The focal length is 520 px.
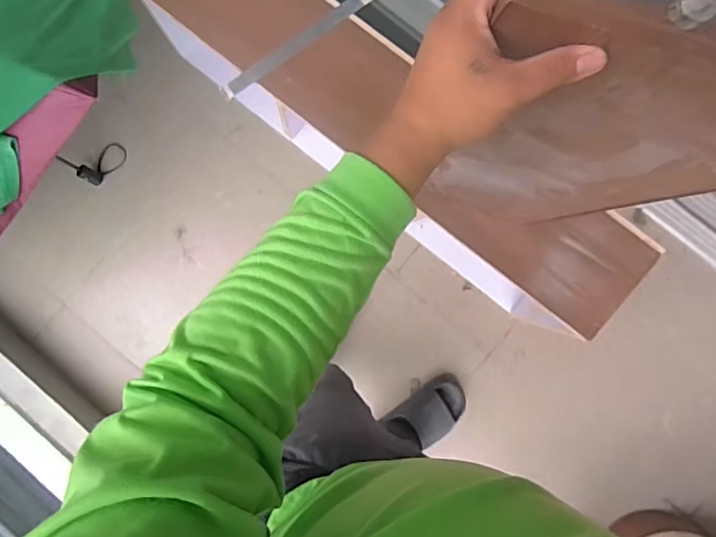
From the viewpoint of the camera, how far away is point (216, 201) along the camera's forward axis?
1.25 metres

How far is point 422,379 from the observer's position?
129.8 centimetres

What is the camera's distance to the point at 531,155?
58.9 centimetres

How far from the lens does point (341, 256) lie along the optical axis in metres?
0.34

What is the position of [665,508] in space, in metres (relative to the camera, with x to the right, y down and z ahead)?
(0.687, 0.544, 1.325)

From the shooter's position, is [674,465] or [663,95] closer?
[663,95]

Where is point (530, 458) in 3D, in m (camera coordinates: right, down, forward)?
(0.383, 0.432, 1.283)

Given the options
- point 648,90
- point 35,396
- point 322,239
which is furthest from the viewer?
point 35,396

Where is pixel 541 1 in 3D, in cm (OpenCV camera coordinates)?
(10.5, -15.7, 31.2)

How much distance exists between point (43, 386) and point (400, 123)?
3.921 ft

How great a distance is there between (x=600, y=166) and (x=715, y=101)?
0.18 metres

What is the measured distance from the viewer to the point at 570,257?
3.168ft

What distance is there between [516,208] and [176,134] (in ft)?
2.76

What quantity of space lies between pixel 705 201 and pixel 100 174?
140.2 cm

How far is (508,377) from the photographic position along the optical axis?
130.1 cm

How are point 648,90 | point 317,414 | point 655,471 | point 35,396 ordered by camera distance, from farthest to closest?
point 655,471, point 35,396, point 317,414, point 648,90

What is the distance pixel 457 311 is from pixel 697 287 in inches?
20.69

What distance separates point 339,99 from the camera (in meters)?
0.96

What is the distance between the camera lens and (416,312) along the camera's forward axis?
4.246 ft

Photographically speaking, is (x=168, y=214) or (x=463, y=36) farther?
(x=168, y=214)

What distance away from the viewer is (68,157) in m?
1.14

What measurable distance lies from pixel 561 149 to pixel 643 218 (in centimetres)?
90.4
